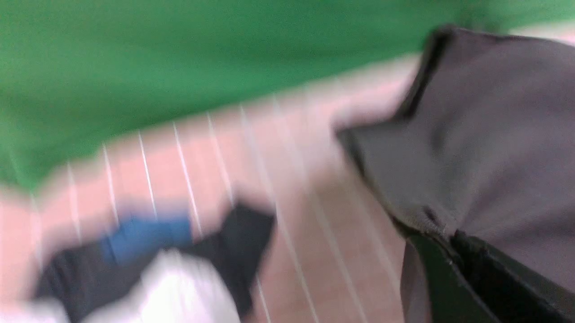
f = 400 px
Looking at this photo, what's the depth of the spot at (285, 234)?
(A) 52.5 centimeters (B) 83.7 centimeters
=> A
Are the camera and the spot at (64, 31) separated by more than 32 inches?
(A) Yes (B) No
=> B
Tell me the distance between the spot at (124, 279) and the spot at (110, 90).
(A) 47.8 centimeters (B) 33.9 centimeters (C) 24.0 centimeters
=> C
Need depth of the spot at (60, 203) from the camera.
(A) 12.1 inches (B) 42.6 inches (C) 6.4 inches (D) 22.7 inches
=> D
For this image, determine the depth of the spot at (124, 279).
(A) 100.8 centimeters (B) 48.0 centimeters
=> B
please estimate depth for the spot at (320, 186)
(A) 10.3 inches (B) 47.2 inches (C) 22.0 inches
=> C
